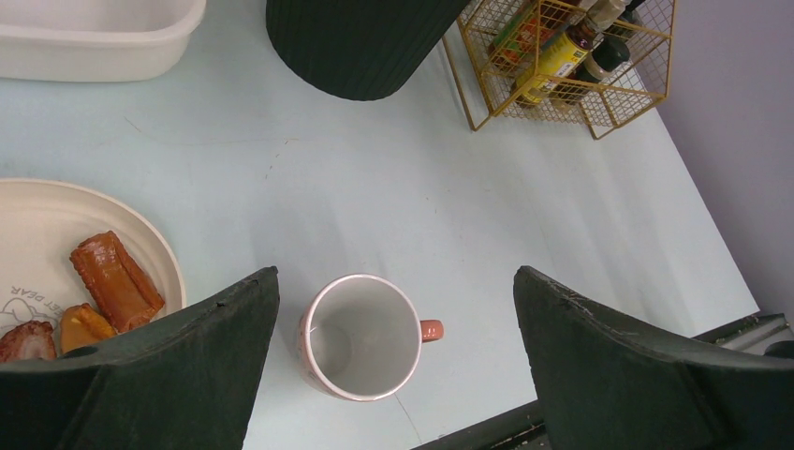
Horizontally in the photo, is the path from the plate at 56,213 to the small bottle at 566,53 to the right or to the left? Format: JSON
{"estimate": "right"}
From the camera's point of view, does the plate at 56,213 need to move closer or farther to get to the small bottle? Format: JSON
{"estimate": "farther"}
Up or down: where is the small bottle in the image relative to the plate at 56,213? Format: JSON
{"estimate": "up"}
